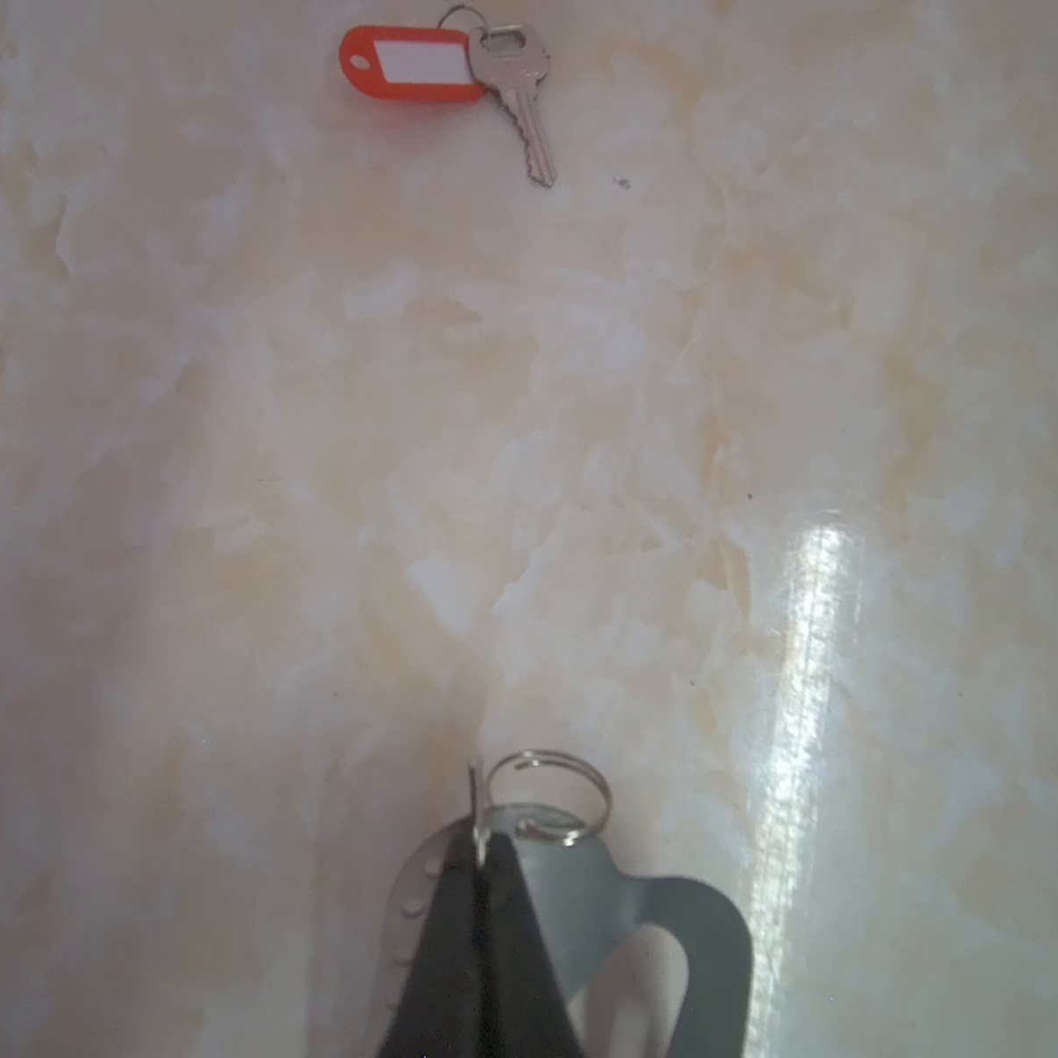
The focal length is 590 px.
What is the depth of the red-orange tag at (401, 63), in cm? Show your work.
Real size ~ 3.9 cm
Edges: (341, 61), (467, 66)
Apparent size = sqrt((467 - 341)**2 + (66 - 61)**2) = 126 px
Depth = focal length * real size / apparent size = 590 * 3.9 / 126 = 18.3 cm
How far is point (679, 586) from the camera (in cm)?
16.8
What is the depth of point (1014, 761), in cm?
15.9
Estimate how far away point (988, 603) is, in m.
0.165
